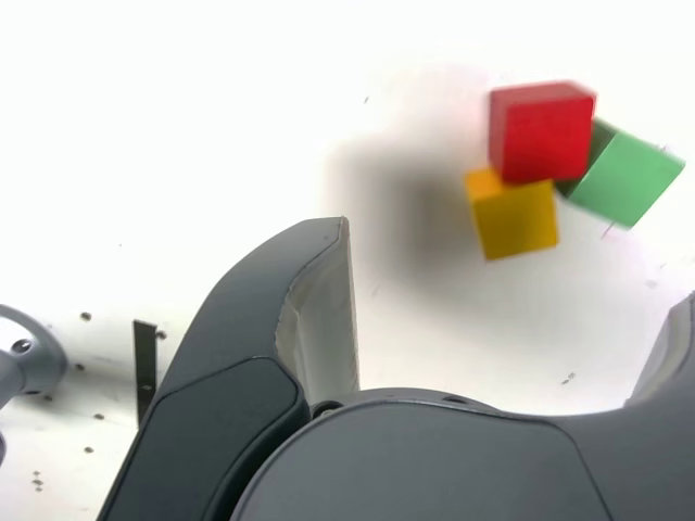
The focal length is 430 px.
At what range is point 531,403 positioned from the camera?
13.86 inches

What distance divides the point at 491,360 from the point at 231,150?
247 mm

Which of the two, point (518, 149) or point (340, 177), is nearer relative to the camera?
point (518, 149)

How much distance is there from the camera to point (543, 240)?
9.45 inches

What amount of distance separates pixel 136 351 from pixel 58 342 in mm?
72

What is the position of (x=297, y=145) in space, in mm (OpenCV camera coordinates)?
(-29, -70, 257)

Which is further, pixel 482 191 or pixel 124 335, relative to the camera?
pixel 124 335

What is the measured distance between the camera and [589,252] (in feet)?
0.903

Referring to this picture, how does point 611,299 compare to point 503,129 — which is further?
point 611,299

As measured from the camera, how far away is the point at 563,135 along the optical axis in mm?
208

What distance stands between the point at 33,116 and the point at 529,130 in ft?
0.964

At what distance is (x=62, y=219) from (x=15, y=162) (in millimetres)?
46

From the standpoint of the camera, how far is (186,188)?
28.0cm

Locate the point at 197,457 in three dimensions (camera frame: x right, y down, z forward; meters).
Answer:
(-0.021, 0.029, 0.062)

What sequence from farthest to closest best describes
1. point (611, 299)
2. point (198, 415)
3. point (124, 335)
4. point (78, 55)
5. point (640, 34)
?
point (124, 335) > point (611, 299) > point (78, 55) > point (640, 34) > point (198, 415)

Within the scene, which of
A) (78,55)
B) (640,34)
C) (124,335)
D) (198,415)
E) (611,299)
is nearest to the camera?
(198,415)

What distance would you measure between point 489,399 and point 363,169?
0.225 meters

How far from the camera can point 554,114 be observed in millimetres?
202

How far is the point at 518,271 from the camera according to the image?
28.8 cm

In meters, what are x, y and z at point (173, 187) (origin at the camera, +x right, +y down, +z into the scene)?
(-0.113, -0.049, 0.280)

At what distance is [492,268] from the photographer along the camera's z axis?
0.288 meters

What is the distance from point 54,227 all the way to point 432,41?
287 millimetres

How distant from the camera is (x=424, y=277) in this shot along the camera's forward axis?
298 millimetres
